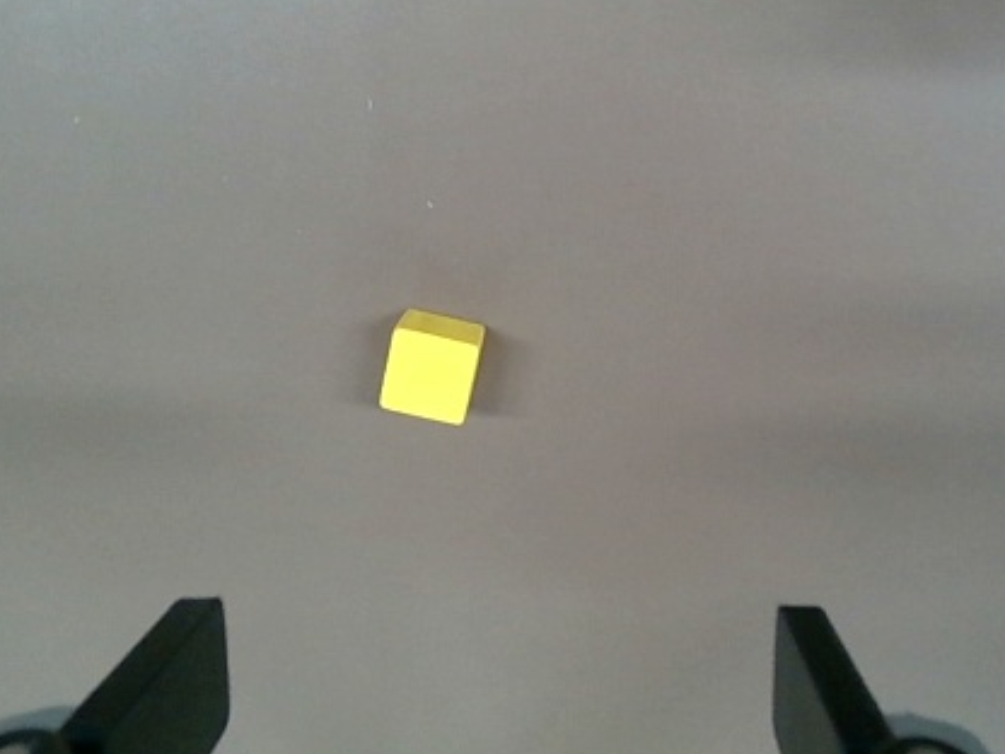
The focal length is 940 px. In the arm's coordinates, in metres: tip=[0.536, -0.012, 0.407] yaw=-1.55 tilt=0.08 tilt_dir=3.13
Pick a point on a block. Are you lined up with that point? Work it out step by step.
Block: pixel (433, 351)
Where the gripper would land: (548, 255)
Gap right in the image ≈ -0.065 m
Gap up in the image ≈ -0.047 m
Image right, in the arm's axes = (cos(yaw), sin(yaw)) = (cos(-1.55), sin(-1.55)) = (0.021, -1.000)
Image up, in the arm's axes = (-sin(yaw), cos(yaw)) = (1.000, 0.021)
Move = gap right × image right + gap up × image up = -0.065 × (0.021, -1.000) + (-0.047) × (1.000, 0.021) = (-0.048, 0.064) m
New position = tip + move = (0.536, -0.012) + (-0.048, 0.064) = (0.488, 0.052) m
Length of the move = √((-0.048)² + 0.064²) = 0.080 m
Lined up (within 0.02 m)? 0.080 ≥ 0.02, so no
